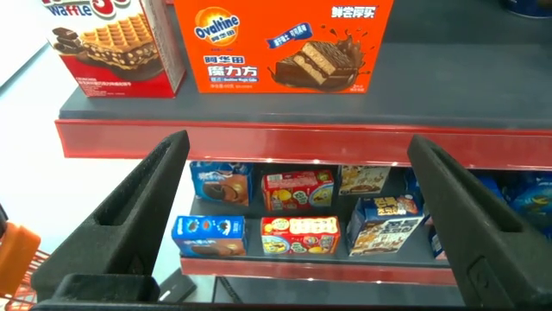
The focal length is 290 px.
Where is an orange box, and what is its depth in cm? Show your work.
Location: (285, 46)
Edge pixels: (186, 46), (379, 46)
Size in pixels = 379 - 186 = 193 px
Physical size ≈ 16.7 cm
Distance = focal length * physical size / size in pixels = 290 * 16.7 / 193 = 25.1 cm
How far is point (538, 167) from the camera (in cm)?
27.7
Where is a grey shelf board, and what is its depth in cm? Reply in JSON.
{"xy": [462, 70], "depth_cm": 31.8}
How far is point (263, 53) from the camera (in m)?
0.251
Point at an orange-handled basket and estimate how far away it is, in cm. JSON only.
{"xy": [21, 257], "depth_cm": 33.9}
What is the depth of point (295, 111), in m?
0.269
